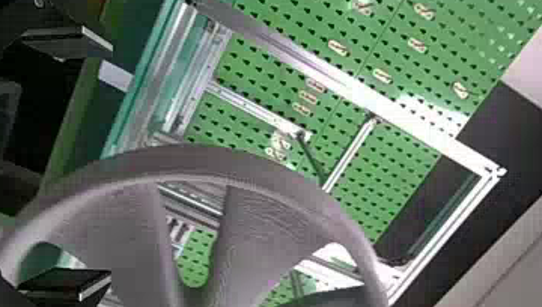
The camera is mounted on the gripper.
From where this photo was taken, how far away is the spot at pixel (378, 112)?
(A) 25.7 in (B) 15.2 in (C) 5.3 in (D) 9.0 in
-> B
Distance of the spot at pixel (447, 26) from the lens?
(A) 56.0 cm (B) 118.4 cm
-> B
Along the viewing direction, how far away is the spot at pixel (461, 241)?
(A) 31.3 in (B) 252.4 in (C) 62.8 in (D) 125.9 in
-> C
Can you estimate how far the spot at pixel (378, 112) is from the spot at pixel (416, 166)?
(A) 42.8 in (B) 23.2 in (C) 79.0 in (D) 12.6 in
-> A
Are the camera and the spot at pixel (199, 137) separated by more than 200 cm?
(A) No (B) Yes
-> A
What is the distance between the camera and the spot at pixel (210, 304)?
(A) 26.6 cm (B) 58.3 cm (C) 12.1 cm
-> A
